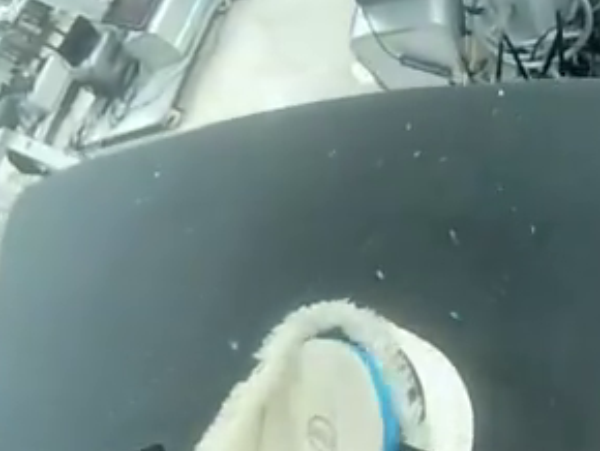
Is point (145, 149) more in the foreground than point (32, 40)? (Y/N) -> Y
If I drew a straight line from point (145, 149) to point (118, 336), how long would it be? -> Around 14.8 centimetres, point to point.
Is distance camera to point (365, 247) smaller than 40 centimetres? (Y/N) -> Y
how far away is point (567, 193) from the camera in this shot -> 14.8 centimetres or so.
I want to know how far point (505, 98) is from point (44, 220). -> Close to 43.8 centimetres.
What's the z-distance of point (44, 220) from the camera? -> About 41.5 centimetres.
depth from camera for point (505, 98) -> Roughly 17.7 centimetres from the viewpoint.
